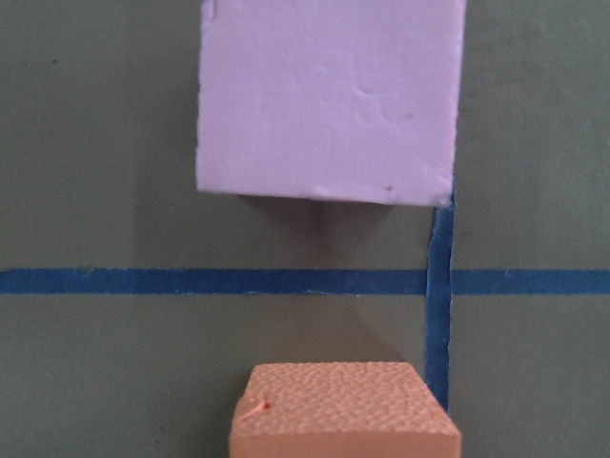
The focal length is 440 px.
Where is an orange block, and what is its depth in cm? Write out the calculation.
Location: (303, 409)
Endpoints: (235, 410), (443, 410)
Apparent size = 443 - 235 = 208 px
Actual size ≈ 5.9 cm
Distance from the camera = focal length × actual size / apparent size = 440 × 5.9 / 208 = 12.5 cm
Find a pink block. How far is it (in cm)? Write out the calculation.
Location: (329, 97)
Endpoints: (200, 94), (457, 103)
Apparent size = √((457 - 200)² + (103 - 94)²) = 257 px
Actual size ≈ 6.2 cm
Distance from the camera = focal length × actual size / apparent size = 440 × 6.2 / 257 = 10.6 cm
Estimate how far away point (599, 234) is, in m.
0.17
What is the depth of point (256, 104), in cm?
10.5
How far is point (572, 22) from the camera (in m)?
0.16
